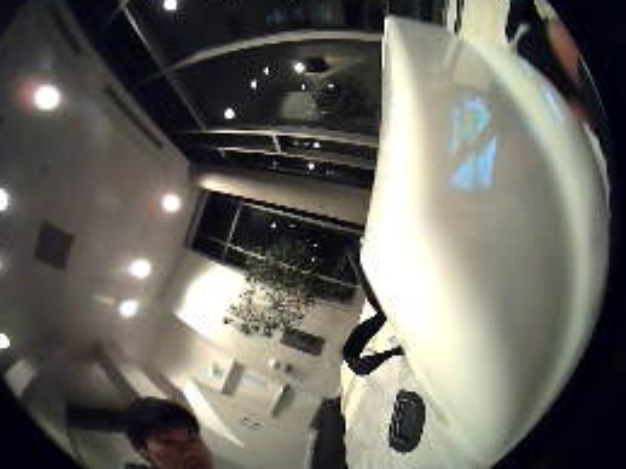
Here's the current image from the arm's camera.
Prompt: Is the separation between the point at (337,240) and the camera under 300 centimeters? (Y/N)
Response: N

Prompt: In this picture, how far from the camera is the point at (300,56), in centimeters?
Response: 125.9 centimeters

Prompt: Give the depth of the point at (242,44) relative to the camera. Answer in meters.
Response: 1.078 meters

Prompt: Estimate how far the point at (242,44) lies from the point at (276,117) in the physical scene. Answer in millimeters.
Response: 1064 millimeters

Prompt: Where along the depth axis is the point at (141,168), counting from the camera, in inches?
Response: 84.8 inches

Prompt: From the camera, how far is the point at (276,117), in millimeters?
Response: 2113 millimeters

